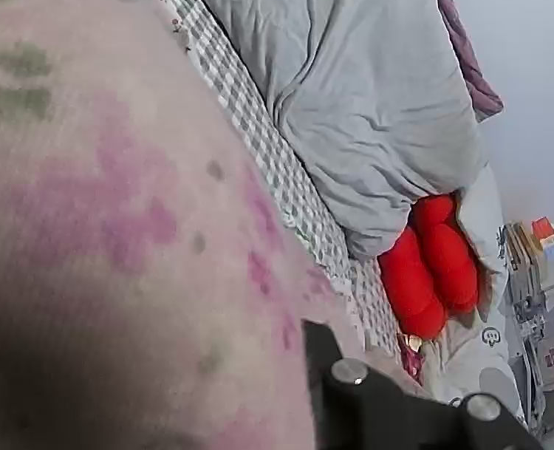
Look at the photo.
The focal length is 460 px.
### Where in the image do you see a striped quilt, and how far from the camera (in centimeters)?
The camera can't see the striped quilt from here.

